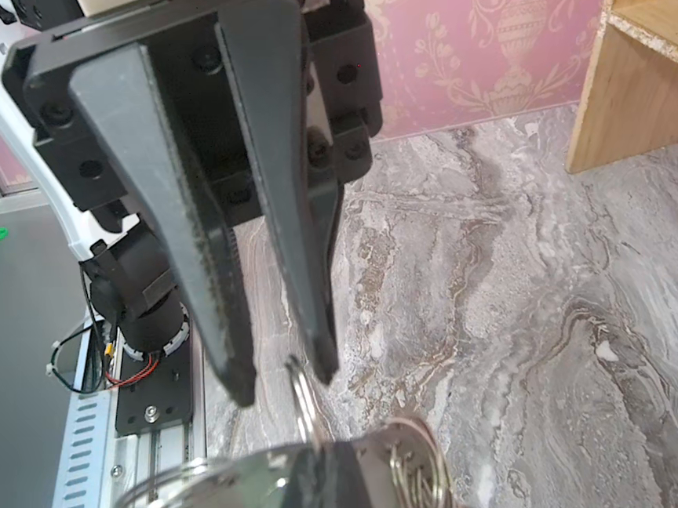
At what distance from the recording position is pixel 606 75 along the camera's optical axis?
24.15 inches

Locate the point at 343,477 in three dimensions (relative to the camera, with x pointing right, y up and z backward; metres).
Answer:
(0.000, -0.031, -0.087)

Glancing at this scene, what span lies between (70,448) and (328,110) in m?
0.47

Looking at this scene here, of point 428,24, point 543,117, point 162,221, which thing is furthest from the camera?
point 543,117

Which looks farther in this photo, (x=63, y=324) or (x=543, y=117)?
(x=543, y=117)

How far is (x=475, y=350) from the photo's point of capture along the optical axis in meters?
0.55

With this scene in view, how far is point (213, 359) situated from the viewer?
9.7 cm

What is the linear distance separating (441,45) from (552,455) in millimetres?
540

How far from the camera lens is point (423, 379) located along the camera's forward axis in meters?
0.53

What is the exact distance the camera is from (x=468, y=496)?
463mm

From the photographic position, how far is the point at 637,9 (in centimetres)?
54.9

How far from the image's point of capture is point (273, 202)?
10.6cm

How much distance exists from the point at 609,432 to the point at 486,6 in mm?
549

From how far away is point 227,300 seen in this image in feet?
0.34

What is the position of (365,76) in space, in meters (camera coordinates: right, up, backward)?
(0.009, 0.055, -0.167)

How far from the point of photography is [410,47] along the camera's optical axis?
2.513ft

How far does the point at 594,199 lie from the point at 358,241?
11.99 inches

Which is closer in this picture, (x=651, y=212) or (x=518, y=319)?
(x=518, y=319)

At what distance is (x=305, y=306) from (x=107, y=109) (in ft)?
0.21

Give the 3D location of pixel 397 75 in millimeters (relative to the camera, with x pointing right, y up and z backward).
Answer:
(90, 261, -791)

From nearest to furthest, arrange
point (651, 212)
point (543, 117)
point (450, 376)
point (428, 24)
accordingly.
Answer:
1. point (450, 376)
2. point (651, 212)
3. point (428, 24)
4. point (543, 117)

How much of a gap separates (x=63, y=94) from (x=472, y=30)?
74.8 cm

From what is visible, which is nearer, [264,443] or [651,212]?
[264,443]
